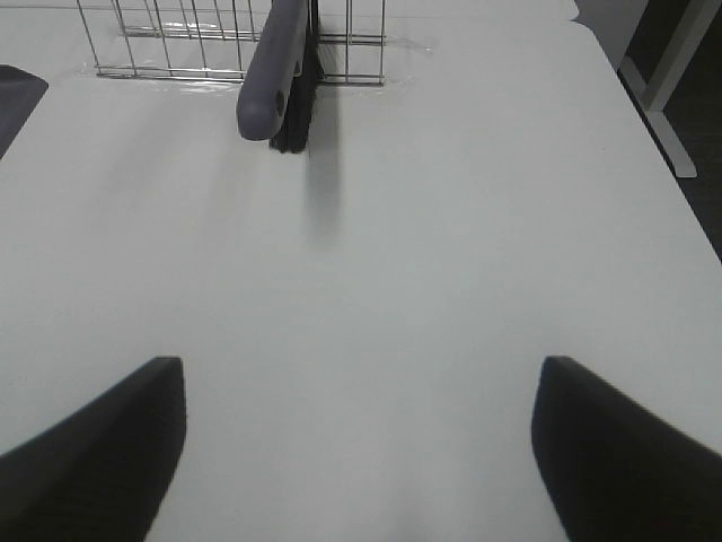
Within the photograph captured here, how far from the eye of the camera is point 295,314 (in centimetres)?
40.5

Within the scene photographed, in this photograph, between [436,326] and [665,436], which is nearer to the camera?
[665,436]

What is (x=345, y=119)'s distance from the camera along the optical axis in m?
0.56

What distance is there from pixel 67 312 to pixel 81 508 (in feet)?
1.20

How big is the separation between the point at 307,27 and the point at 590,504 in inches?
20.85

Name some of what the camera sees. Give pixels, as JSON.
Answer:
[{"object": "wire rack", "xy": [169, 44]}]

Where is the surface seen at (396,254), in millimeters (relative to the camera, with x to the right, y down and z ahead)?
(28, 3, 445)

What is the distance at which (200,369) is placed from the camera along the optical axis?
374 millimetres

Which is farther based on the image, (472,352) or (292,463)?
(472,352)

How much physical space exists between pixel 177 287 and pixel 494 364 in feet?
0.77

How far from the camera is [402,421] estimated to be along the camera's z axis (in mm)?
354

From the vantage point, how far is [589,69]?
0.63 metres

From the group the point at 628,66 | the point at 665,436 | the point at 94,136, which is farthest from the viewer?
the point at 628,66

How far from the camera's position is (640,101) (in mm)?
1726

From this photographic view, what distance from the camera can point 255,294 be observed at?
0.41m

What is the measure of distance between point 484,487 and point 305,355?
5.46 inches

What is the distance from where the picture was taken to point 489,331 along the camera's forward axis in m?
0.40

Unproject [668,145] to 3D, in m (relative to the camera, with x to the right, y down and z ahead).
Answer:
(0.875, -0.302, 1.623)
